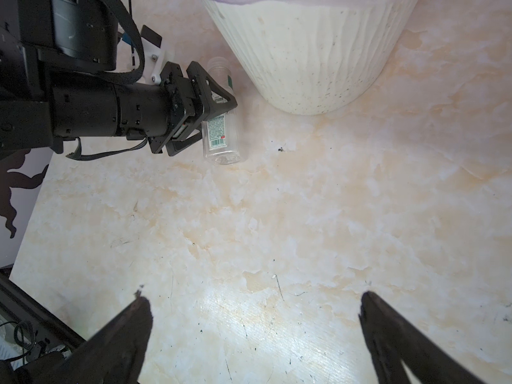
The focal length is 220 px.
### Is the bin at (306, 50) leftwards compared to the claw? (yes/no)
No

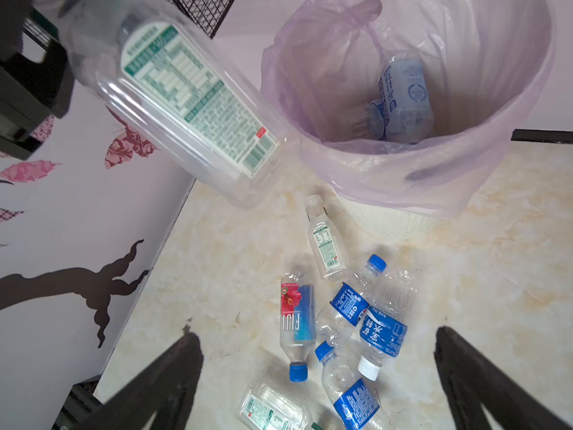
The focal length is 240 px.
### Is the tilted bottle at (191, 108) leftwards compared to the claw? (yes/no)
Yes

